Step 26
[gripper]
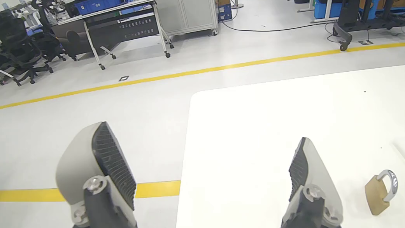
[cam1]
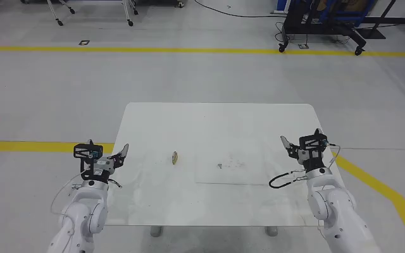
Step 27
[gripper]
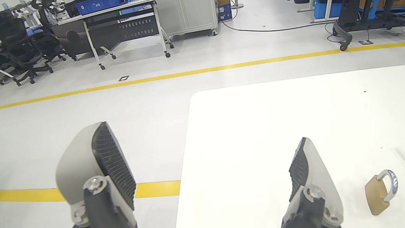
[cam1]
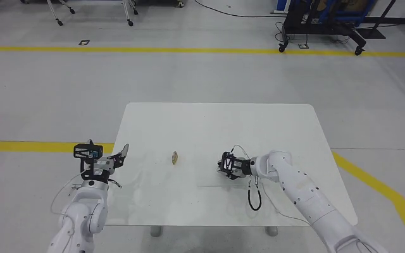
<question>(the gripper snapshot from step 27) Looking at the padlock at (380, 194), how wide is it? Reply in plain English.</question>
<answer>I'd estimate 0.04 m.</answer>
